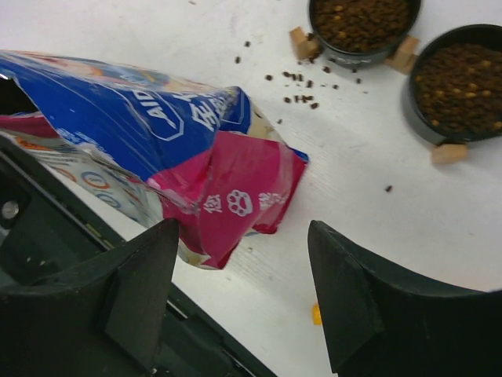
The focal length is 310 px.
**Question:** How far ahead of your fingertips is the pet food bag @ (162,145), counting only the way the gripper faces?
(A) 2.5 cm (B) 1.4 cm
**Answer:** A

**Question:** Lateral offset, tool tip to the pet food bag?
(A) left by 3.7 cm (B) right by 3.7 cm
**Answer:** A

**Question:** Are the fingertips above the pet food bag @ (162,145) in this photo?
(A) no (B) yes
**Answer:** A

